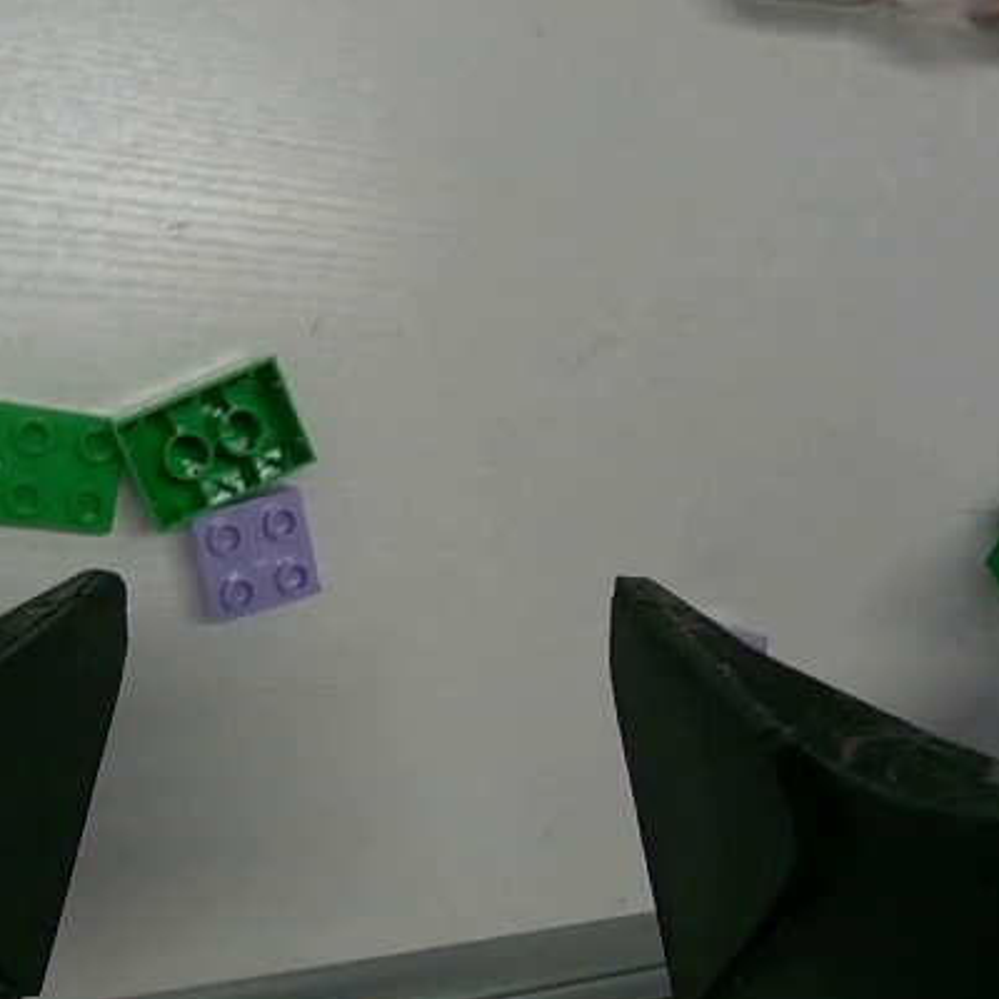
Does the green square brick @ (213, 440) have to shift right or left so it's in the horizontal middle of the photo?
right
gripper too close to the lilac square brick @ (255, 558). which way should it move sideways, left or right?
right
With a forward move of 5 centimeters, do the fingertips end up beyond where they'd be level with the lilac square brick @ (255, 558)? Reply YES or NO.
NO.
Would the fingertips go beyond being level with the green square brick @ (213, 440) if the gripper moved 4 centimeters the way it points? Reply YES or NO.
NO.
